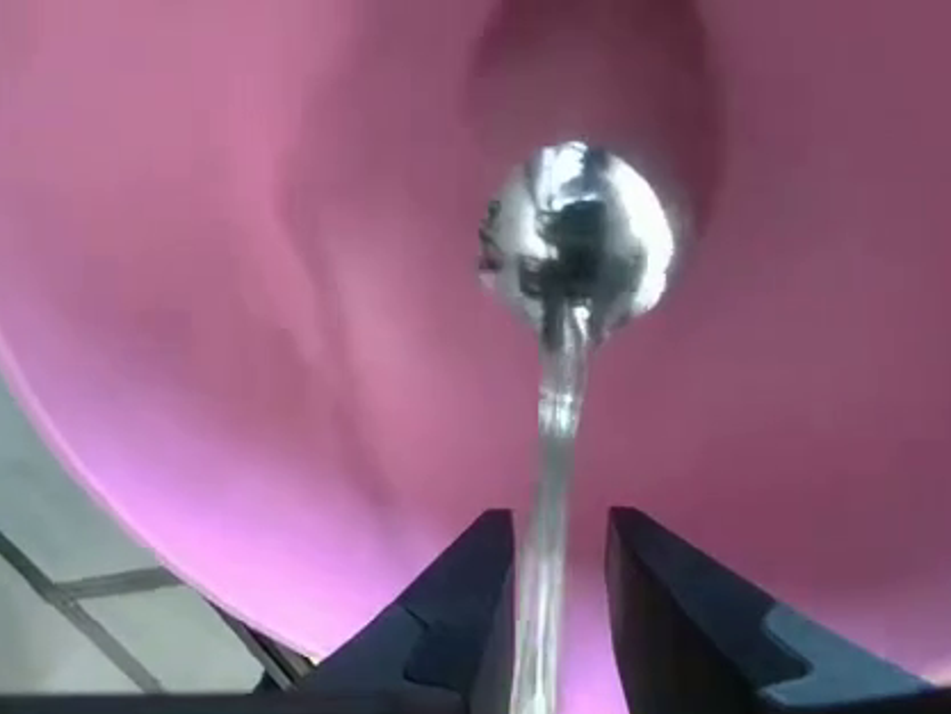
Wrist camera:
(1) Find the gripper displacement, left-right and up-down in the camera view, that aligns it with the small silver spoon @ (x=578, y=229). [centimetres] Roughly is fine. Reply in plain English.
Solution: You point straight at the small silver spoon @ (x=578, y=229) after moving 0 cm to the right and 4 cm up.
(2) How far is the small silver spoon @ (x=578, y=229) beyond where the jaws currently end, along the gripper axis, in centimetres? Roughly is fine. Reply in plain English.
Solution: The approach depth from the fingertips to the small silver spoon @ (x=578, y=229) is about 3 cm.
